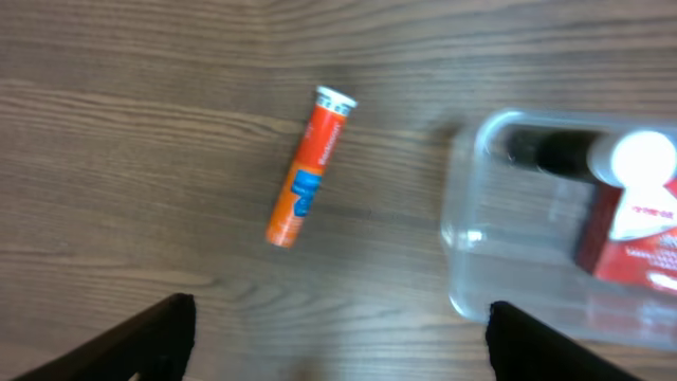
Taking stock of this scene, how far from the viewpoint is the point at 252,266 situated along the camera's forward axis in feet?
1.084

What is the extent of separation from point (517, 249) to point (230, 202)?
0.263m

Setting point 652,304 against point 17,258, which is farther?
point 17,258

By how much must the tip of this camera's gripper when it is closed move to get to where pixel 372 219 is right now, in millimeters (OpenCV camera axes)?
(31, -9, 214)

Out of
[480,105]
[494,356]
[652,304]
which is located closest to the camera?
[494,356]

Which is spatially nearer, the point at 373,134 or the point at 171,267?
the point at 373,134

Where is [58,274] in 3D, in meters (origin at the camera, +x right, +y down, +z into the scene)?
(-0.293, 0.086, 0.354)

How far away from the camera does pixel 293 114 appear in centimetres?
29.7

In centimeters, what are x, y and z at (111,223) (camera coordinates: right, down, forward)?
(-22.5, 3.1, 33.6)

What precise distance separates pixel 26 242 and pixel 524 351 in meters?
0.455

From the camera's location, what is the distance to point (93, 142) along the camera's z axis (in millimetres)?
320

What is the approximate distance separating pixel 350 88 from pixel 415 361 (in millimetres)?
265

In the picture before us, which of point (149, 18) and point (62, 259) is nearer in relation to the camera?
point (149, 18)

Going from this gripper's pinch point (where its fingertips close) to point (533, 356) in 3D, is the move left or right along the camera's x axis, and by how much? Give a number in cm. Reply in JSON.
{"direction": "right", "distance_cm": 4.2}

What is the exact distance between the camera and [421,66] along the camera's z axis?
11.00 inches

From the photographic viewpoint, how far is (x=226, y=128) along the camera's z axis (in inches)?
12.00

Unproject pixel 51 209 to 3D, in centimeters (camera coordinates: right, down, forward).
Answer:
(-28.8, 1.7, 33.9)

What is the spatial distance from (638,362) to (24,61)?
62.6cm

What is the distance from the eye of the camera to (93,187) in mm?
329

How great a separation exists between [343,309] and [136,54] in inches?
11.74

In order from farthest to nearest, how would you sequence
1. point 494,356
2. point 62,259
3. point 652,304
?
point 62,259
point 652,304
point 494,356

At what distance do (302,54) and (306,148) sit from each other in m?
0.081

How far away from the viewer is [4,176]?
33.6cm

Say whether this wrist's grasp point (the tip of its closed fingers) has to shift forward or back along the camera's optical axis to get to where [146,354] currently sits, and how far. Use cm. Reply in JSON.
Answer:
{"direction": "back", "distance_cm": 2.3}

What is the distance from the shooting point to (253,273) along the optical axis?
0.332m

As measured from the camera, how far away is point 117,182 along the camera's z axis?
32.6 cm

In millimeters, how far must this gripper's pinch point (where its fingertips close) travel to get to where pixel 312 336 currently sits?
269
